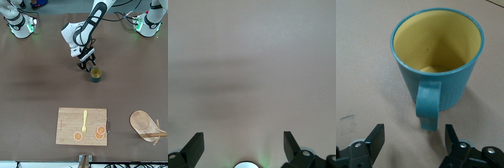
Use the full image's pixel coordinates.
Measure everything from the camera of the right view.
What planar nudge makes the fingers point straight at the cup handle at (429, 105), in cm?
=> right: 1.5 cm, up: 4.9 cm
